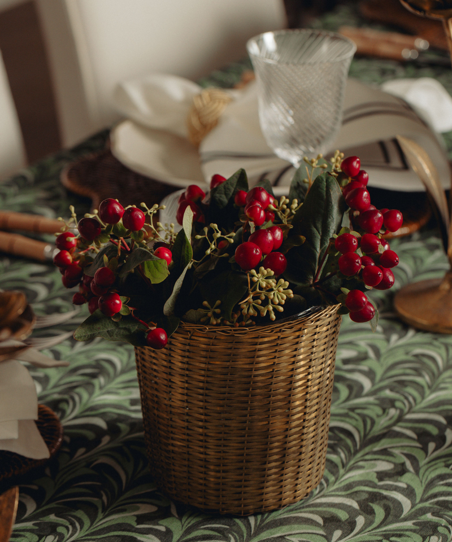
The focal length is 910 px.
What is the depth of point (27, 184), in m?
0.857
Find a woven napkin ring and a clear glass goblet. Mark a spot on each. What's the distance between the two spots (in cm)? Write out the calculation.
Woven napkin ring: at (205, 113), depth: about 83.0 cm
Clear glass goblet: at (300, 88), depth: about 71.0 cm
Difference across the image: about 7.6 cm
Depth difference = 83.0 - 71.0 = 12.0 cm
Total distance = sqrt(difference across the image^2 + depth difference^2) = sqrt(7.6^2 + 12.0^2) = 14.2 cm
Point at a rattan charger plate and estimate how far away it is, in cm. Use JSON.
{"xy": [151, 191], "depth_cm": 78.6}
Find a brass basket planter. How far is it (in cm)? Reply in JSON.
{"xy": [240, 411], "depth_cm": 51.0}
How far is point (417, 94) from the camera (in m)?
0.926
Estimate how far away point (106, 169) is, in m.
0.837
